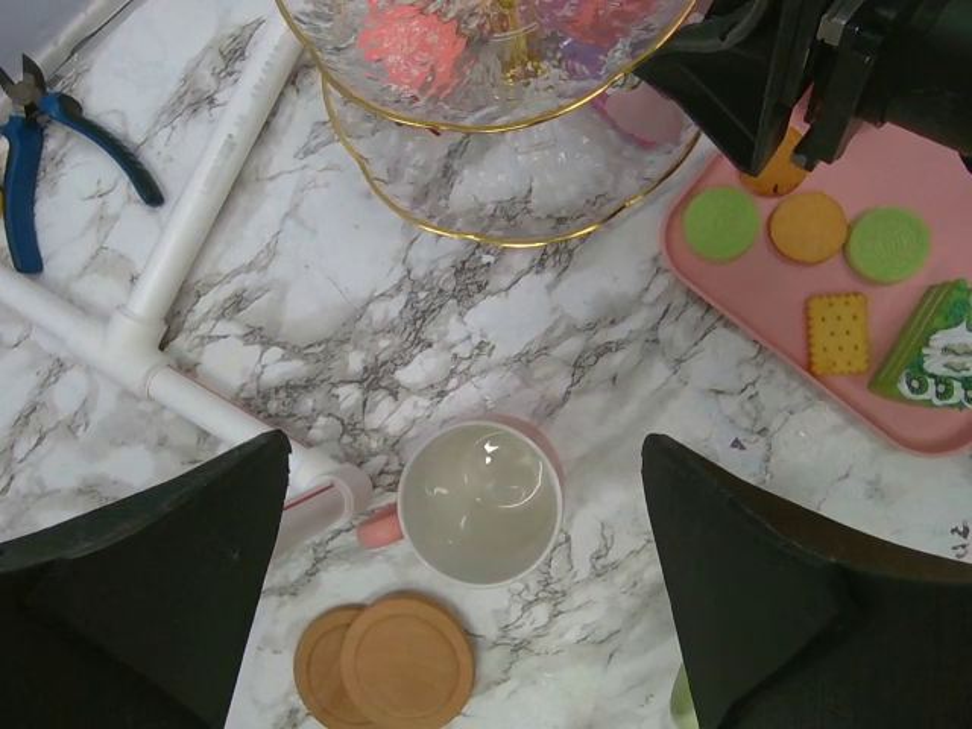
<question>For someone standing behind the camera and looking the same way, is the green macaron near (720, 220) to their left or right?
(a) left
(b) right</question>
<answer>b</answer>
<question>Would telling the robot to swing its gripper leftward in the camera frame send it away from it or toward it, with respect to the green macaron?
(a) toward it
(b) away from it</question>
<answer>b</answer>
